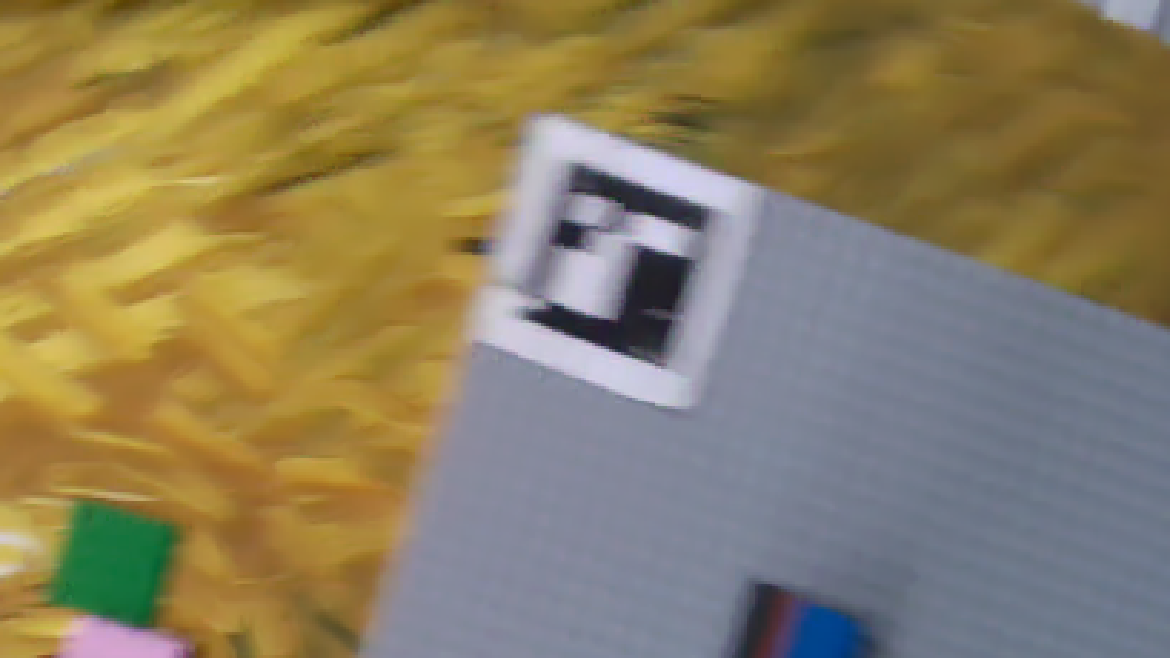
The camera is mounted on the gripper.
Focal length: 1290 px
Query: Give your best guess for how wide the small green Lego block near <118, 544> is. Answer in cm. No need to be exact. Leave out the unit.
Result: 3
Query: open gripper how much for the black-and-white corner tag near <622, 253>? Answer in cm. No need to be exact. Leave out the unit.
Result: 7
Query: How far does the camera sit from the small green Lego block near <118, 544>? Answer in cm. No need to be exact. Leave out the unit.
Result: 38
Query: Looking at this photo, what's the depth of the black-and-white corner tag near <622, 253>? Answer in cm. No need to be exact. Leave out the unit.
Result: 38
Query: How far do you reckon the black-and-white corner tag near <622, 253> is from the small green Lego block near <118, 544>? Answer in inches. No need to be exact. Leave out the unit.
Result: 7
